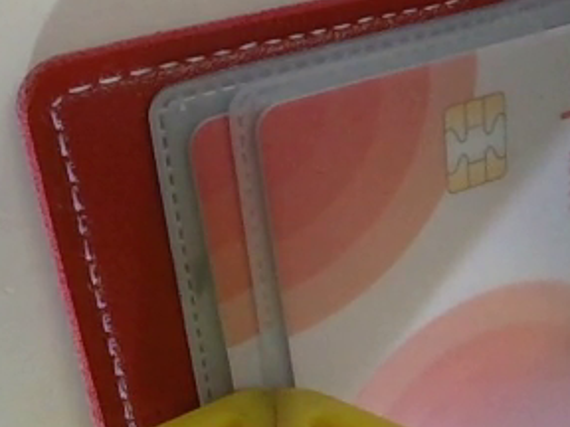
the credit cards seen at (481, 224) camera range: 101 mm
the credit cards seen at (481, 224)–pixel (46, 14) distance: 60 mm
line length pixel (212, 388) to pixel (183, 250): 19 mm
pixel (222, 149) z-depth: 81 mm
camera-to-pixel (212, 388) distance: 92 mm
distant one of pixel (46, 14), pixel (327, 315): Pixel (327, 315)
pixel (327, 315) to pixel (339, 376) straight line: 9 mm
